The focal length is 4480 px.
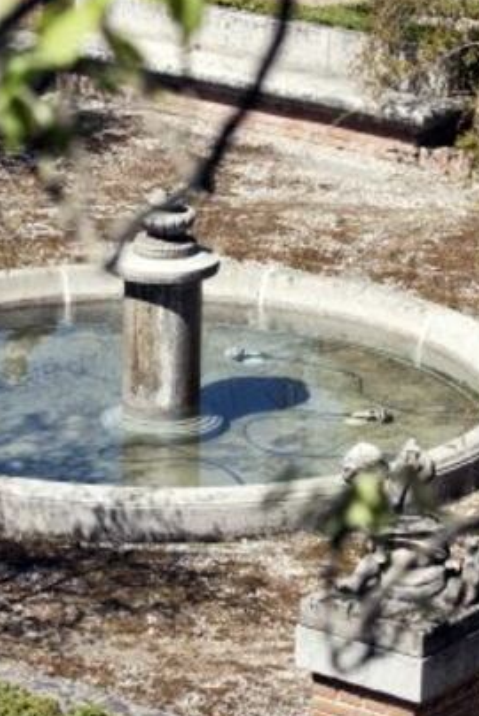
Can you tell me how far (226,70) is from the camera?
40147 millimetres

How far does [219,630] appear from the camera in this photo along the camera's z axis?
22464 mm

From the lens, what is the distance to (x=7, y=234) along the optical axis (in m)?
33.7

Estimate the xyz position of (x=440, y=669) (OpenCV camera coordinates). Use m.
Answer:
(0.74, 1.14, 16.39)

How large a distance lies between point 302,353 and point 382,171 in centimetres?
719

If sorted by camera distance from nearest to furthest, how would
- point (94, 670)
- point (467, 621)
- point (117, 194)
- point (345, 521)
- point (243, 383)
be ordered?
point (345, 521)
point (467, 621)
point (94, 670)
point (243, 383)
point (117, 194)

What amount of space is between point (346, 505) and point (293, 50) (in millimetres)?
33799

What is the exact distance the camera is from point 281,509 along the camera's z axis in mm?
24830

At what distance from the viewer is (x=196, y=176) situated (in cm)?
513

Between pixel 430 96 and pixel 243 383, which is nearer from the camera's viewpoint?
pixel 243 383

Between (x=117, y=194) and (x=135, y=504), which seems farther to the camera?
(x=117, y=194)

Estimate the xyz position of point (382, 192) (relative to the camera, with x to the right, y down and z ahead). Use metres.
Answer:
(1.17, -1.36, 36.67)

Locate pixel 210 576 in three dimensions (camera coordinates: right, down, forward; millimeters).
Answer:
(-155, 1157, 23678)

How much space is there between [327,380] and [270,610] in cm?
701

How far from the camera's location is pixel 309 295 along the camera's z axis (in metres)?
31.8

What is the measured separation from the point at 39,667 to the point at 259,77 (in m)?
16.7

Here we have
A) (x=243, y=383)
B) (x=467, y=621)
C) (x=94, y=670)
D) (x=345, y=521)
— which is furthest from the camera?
(x=243, y=383)

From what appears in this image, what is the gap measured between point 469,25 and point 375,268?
23.6 feet

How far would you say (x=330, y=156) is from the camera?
38.5 m

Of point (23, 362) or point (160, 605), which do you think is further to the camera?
point (23, 362)

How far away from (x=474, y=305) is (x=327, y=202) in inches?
177

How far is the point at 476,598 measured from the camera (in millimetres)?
16989

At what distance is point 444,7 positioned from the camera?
37.9 metres
